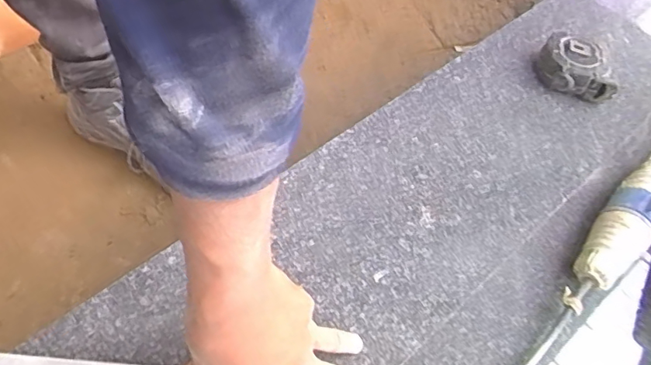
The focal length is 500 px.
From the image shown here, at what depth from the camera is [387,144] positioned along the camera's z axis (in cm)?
55.5

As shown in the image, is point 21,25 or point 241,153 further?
point 21,25

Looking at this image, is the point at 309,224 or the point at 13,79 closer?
the point at 309,224

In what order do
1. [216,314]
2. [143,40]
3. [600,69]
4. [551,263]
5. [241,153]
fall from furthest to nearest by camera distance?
1. [600,69]
2. [551,263]
3. [216,314]
4. [241,153]
5. [143,40]

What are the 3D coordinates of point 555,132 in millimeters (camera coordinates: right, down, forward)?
(269, -60, 599)

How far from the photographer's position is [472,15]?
1107 millimetres

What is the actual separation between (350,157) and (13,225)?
51.1cm

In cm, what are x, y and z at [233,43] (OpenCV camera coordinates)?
(-3.1, -4.6, 16.3)

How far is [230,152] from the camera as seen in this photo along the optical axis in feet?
0.652

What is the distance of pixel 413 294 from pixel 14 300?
0.519m

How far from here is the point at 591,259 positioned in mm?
489

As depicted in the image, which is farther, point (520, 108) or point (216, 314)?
point (520, 108)

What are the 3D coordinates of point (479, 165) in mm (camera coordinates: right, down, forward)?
(168, -19, 556)

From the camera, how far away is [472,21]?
3.587ft

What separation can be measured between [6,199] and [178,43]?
2.311 ft

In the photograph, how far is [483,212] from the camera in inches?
20.53

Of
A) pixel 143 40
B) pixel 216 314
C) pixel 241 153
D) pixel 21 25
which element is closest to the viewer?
pixel 143 40

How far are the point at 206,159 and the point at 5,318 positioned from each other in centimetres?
59.9

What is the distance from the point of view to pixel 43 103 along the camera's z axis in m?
0.804

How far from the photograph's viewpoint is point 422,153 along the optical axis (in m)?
0.556

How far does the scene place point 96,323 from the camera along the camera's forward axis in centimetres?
41.3

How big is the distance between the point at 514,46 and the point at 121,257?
0.609m

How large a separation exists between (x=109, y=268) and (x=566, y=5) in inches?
30.23
